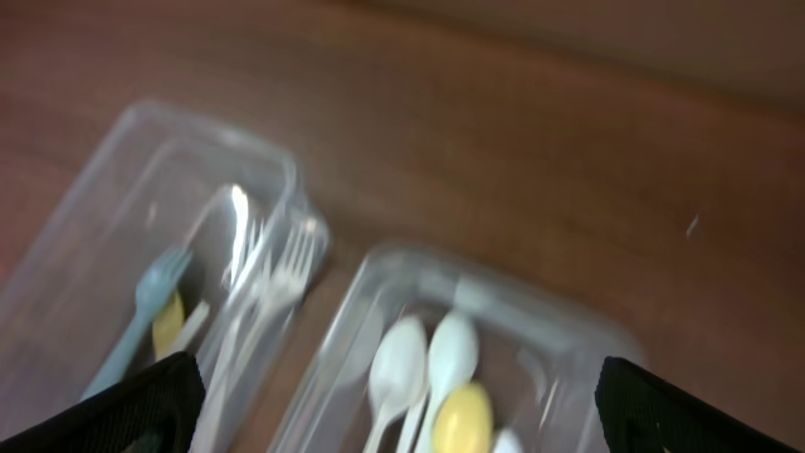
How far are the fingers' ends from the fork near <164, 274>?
From the end effector fingertips to the fork near <164, 274> it is 26.6 centimetres.

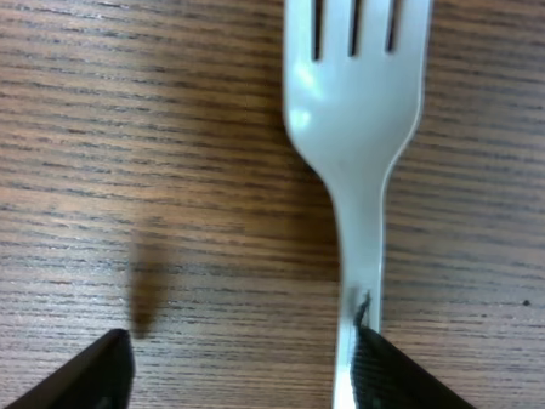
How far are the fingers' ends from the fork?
From the end effector fingertips to the fork it is 7.1 centimetres.

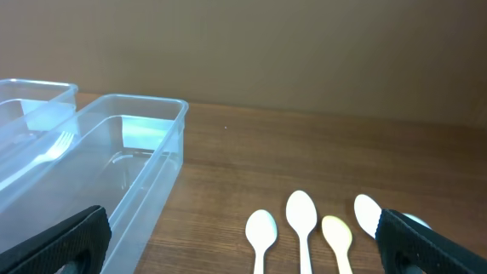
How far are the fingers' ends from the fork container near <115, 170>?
From the end effector fingertips to the fork container near <115, 170> it is 35.9 centimetres.

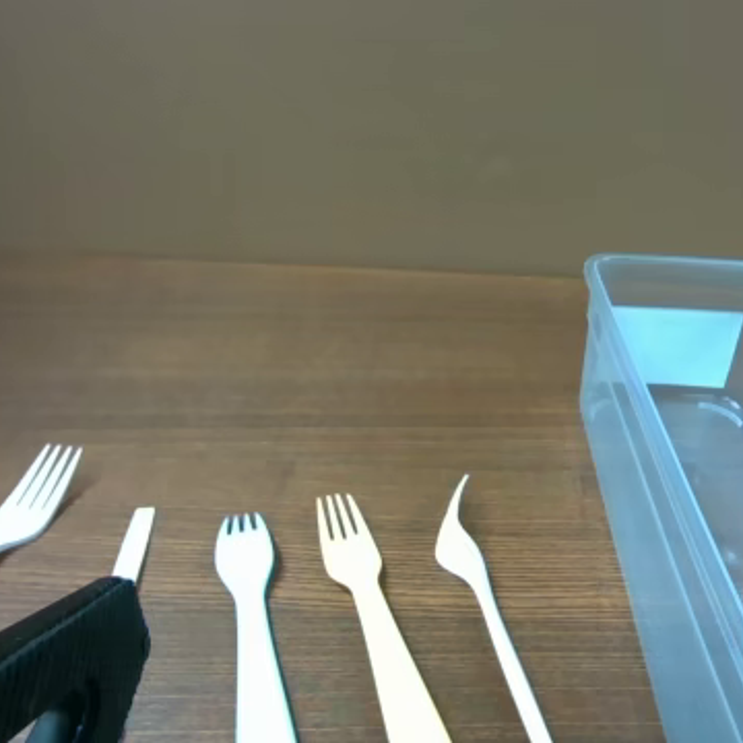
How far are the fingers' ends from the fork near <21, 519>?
From the end effector fingertips to the fork near <21, 519> it is 32.6 centimetres.

